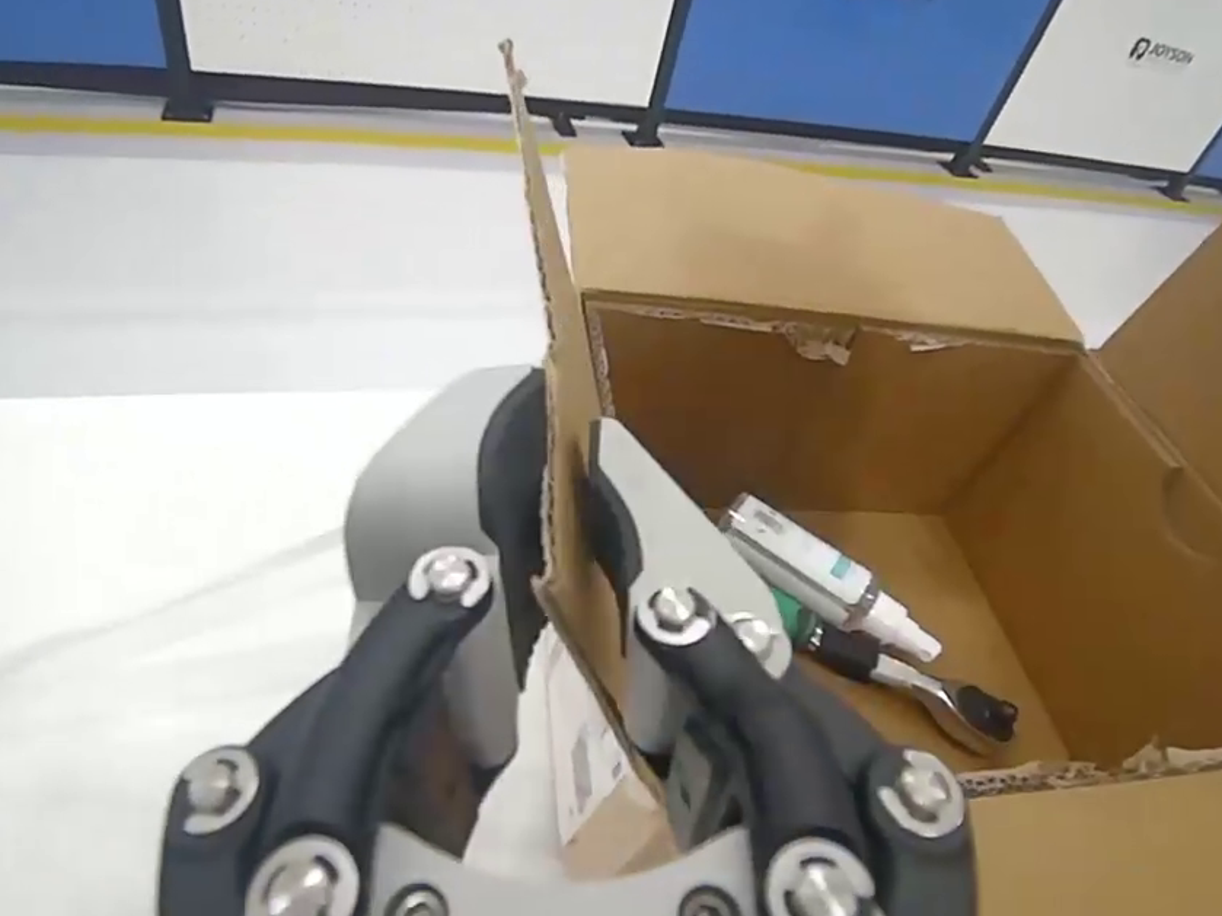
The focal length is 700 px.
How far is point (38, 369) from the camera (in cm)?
129.3
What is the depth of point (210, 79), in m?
2.050
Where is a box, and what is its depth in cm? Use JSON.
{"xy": [1205, 539], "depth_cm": 32.1}
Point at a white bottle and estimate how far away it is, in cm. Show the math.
Pixel: (842, 591)
Edge pixels: (725, 514), (936, 655)
Apparent span = sqrt((936 - 725)^2 + (655 - 514)^2) = 254 px
True span: about 14.2 cm
Depth = focal length * true span / apparent span = 700 * 14.2 / 254 = 39.1 cm
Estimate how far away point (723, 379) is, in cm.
38.5
